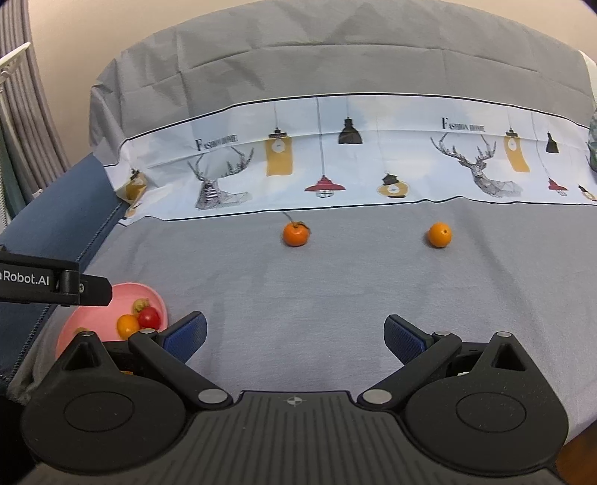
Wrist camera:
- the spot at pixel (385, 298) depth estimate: 33.7 centimetres.
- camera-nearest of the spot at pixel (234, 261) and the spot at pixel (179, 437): The spot at pixel (179, 437).
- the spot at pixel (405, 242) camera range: 40.9 centimetres.
